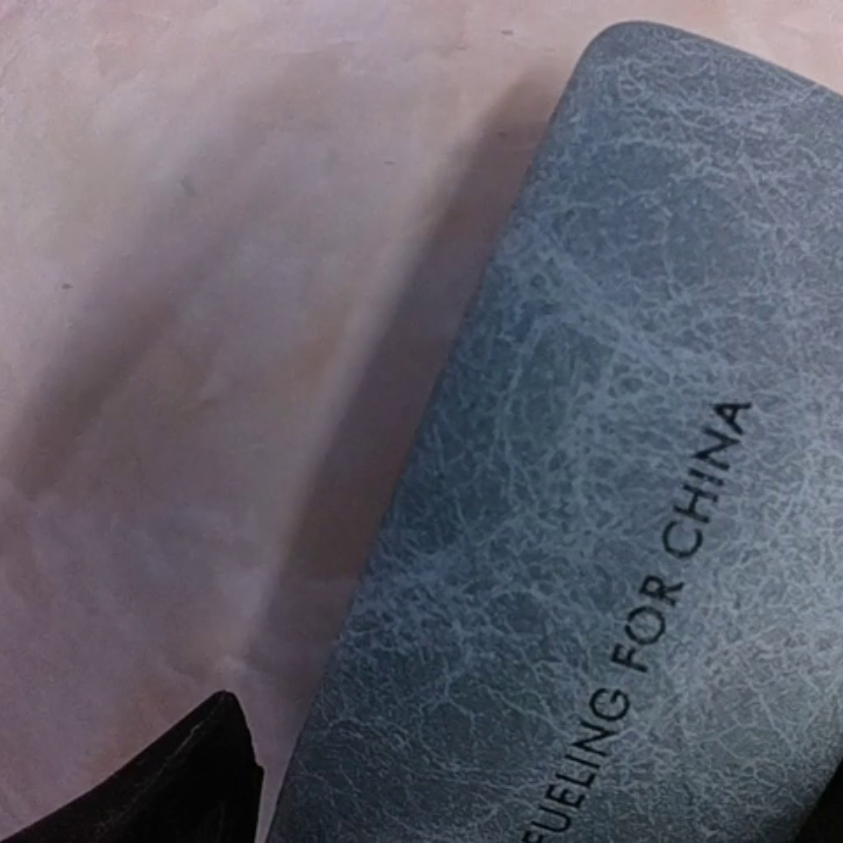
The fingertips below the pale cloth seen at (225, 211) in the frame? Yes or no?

yes

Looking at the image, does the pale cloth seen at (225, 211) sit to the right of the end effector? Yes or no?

no

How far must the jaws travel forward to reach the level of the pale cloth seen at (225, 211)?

0.053 m

